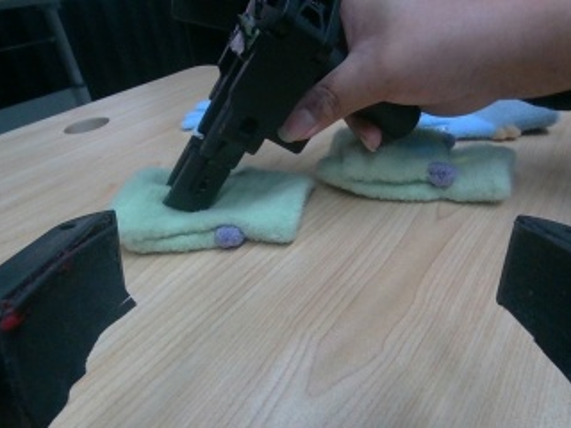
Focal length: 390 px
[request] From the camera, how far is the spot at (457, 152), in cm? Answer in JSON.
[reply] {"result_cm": 24.8}
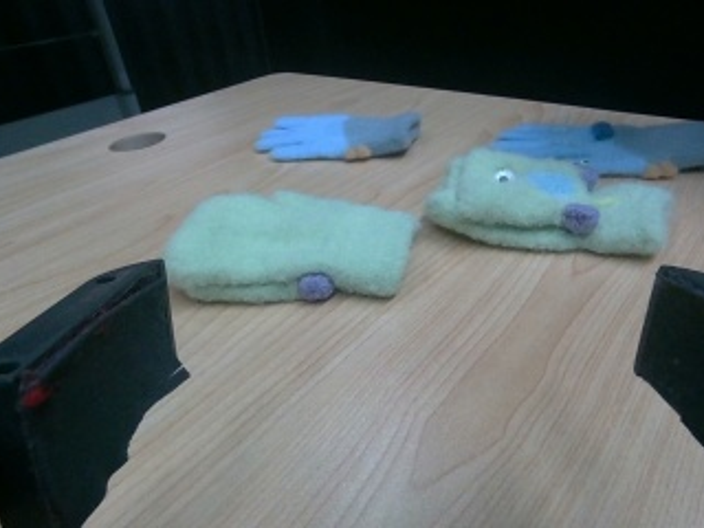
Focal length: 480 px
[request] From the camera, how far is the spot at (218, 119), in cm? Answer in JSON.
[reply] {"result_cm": 47.2}
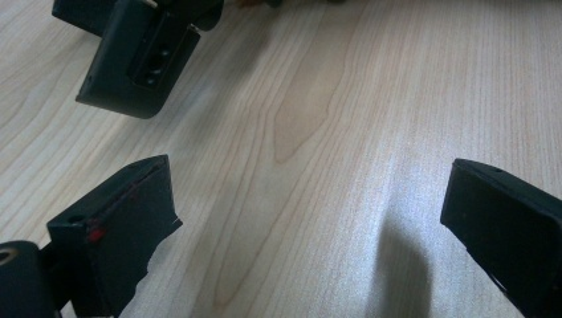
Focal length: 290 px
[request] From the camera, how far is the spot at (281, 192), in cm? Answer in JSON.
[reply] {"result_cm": 11.7}
